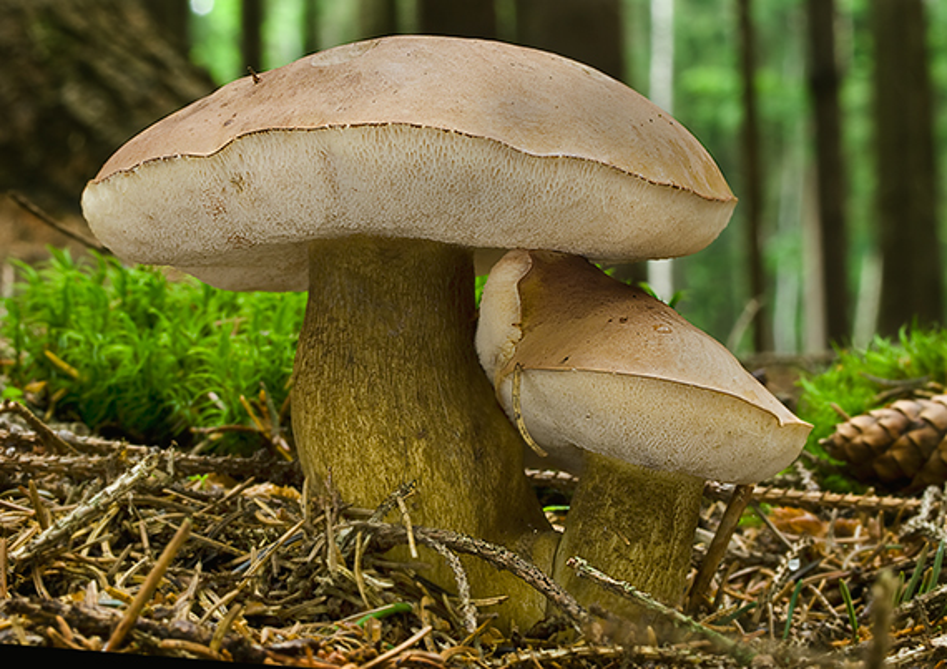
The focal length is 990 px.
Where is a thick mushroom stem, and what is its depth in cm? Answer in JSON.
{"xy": [412, 402], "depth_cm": 19.3}
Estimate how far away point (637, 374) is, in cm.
15.9
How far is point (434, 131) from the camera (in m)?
0.152
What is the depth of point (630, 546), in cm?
18.4
